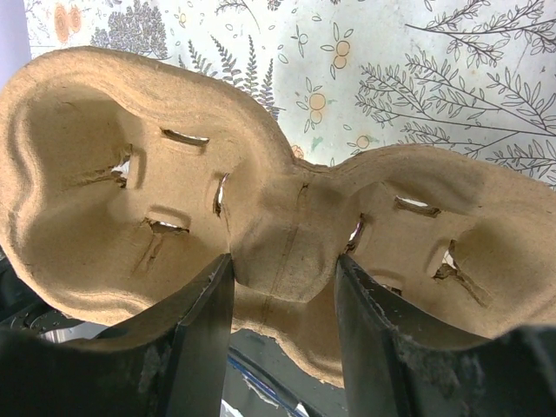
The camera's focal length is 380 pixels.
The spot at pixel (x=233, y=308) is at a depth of 145mm.
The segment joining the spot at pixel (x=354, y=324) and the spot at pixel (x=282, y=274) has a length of 36mm.
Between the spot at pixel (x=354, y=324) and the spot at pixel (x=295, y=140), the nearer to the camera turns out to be the spot at pixel (x=354, y=324).
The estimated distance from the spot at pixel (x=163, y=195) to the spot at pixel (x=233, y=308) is 53mm.
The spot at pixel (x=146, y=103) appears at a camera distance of 123mm.
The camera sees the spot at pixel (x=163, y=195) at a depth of 153mm.
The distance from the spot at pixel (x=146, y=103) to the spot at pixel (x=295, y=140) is 158mm.
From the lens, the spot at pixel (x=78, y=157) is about 137mm away.
